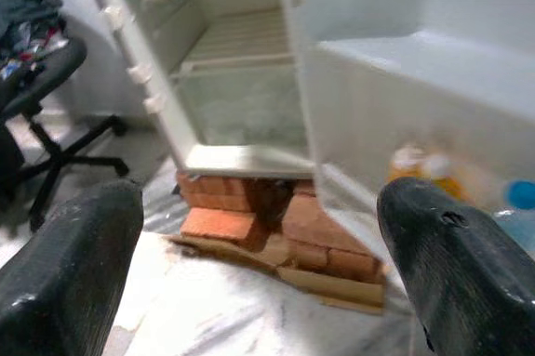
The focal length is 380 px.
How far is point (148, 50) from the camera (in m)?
0.829
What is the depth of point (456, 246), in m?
0.067
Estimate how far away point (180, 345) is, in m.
0.914
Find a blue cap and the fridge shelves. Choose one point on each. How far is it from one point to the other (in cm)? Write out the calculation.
Blue cap: pixel (520, 194), depth ≈ 35.5 cm
Fridge shelves: pixel (238, 42), depth ≈ 86.6 cm
Gap in the image plane ≈ 42.2 cm
Depth gap = 86.6 - 35.5 = 51.1 cm
Straight-line distance = sqrt(gap in the image plane^2 + depth gap^2) = sqrt(42.2^2 + 51.1^2) = 66.3 cm
